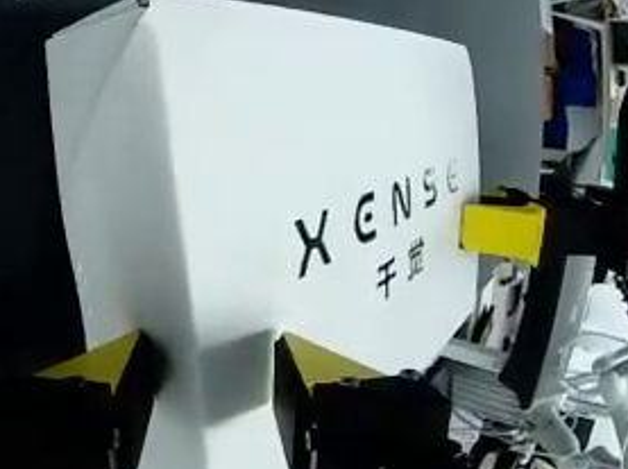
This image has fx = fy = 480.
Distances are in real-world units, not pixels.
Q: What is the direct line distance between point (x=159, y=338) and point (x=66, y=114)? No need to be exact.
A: Straight line: 0.06 metres.
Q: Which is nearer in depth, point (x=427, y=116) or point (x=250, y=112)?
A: The nearer one is point (x=250, y=112).
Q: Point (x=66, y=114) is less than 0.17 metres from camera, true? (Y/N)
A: Y
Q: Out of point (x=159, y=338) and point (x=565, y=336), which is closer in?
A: Point (x=159, y=338) is nearer the lens.
